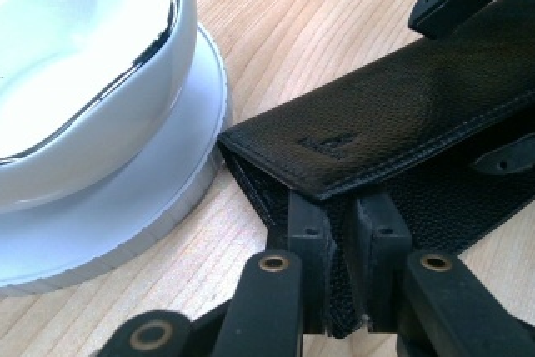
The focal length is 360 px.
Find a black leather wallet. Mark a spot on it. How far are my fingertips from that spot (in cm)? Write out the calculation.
Where the fingertips would meet: pixel (327, 209), depth ≈ 11.4 cm
Black leather wallet: pixel (390, 130), depth ≈ 10.3 cm
Ahead = object depth − fingertip depth = 10.3 − 11.4 = -1.1 cm
Right of the fingertips ≈ 1.7 cm
Down from the fingertips ≈ -2.3 cm
Distance = √(ahead² + right² + down²) = √((-1.1)² + 1.7² + (-2.3)²) = 3.1 cm
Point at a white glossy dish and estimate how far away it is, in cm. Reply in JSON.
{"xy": [12, 160], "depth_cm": 9.1}
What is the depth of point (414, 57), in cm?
15.8
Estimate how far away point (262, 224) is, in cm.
15.8
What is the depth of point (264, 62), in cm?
19.9
